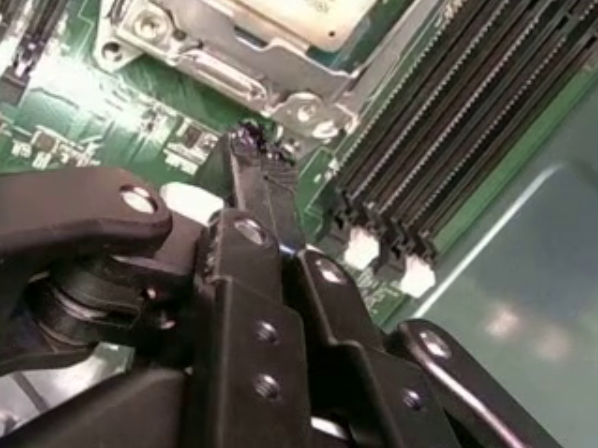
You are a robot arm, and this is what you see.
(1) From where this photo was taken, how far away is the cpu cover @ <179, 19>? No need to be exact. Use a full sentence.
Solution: From the viewpoint of this photo, the cpu cover @ <179, 19> is 18 centimeters away.
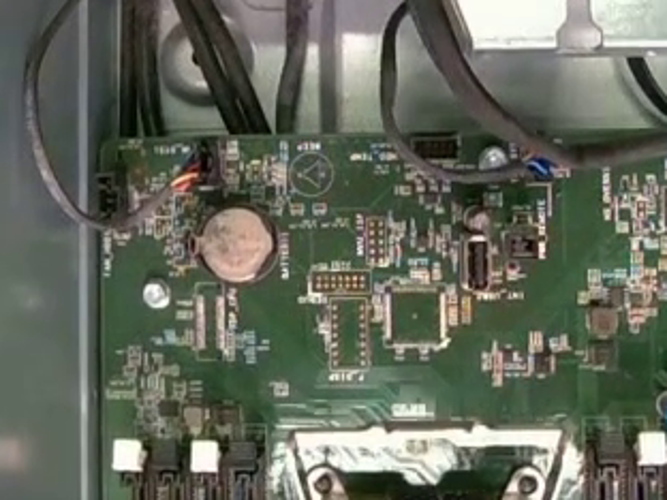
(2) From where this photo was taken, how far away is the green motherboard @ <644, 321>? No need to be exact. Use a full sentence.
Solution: From the viewpoint of this photo, the green motherboard @ <644, 321> is 23 centimeters away.
